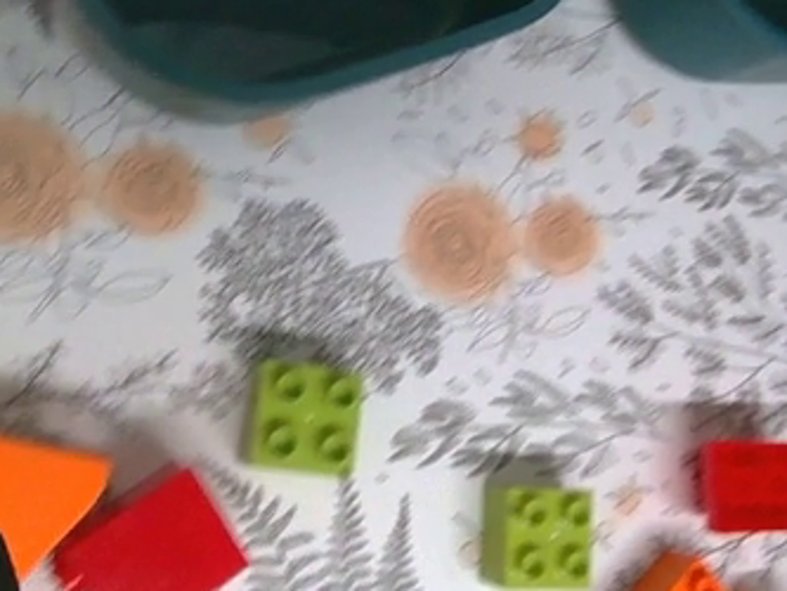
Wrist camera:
Keeping the light green brick at 308,405 visible while masking the glossy red brick at 159,551, from which side of the image should a card slide in: left or right? Return JSON.

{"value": "left"}

If the camera wanted to lean toward the glossy red brick at 159,551, which way would it lean, left or right? Return JSON.

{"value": "left"}

